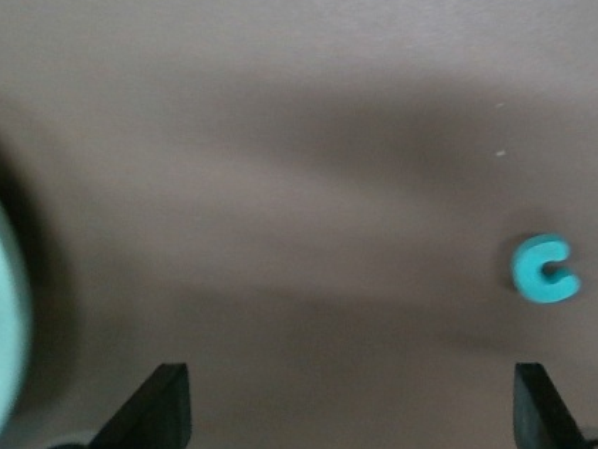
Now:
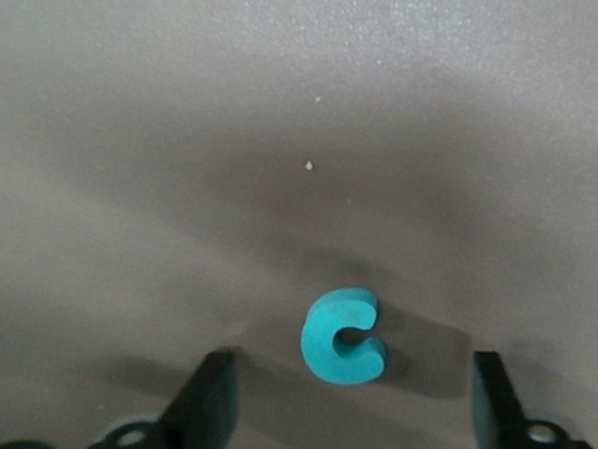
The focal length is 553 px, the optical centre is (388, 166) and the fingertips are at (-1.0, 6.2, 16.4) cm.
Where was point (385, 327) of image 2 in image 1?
[573, 258]
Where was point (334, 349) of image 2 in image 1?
[540, 278]
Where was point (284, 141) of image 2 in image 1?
[477, 137]
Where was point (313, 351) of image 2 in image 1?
[524, 281]
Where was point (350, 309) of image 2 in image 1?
[547, 248]
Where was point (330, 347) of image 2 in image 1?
[537, 277]
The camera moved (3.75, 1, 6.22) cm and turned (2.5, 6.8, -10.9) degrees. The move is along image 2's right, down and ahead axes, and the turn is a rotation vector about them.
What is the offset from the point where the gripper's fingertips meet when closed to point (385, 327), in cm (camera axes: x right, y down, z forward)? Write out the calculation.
Same point in image 1: (573, 258)
Lens distortion: small
Corrected for the turn = (573, 258) rotated by (-2.5, -6.8, 10.9) degrees = (482, 306)
Shift in x = 482 − 385 = 97 px
Pixels from centre = 482 − 388 = 94 px
Depth = (focal length × move right − pixels from centre × move ahead) / shift = (553 × 3.75 − 94 × 6.22) / 97 = (2073.75 − 584.68) / 97 = 1489.07 / 97 = 15.4 cm
Right of the camera = (x − centre x) × depth / focal length = (385 − 388) × 15.4 / 553 = -0.1 cm
Down from the camera = (y − centre y) × depth / focal length = (327 − 166) × 15.4 / 553 = 4.5 cm
Offset = (right, down, depth) − fingertips = (-0.1, 4.5, 15.4) − (-1.0, 6.2, 16.4) = (0.9, -1.7, -1.0) cm
Would the fingertips close on that exact spot? no
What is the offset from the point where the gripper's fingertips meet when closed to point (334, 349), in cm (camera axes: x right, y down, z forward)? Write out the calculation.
Same point in image 1: (540, 278)
Lens distortion: small
Corrected for the turn = (540, 278) rotated by (-2.5, -6.8, 10.9) degrees = (447, 321)
Shift in x = 447 − 334 = 113 px
Pixels from centre = 447 − 388 = 59 px
Depth = (focal length × move right − pixels from centre × move ahead) / shift = (553 × 3.75 − 59 × 6.22) / 113 = (2073.75 − 366.98) / 113 = 1706.77 / 113 = 15.1 cm
Right of the camera = (x − centre x) × depth / focal length = (334 − 388) × 15.1 / 553 = -1.5 cm
Down from the camera = (y − centre y) × depth / focal length = (349 − 166) × 15.1 / 553 = 5.0 cm
Offset = (right, down, depth) − fingertips = (-1.5, 5.0, 15.1) − (-1.0, 6.2, 16.4) = (-0.5, -1.2, -1.3) cm
Would the fingertips close on that exact spot? maybe
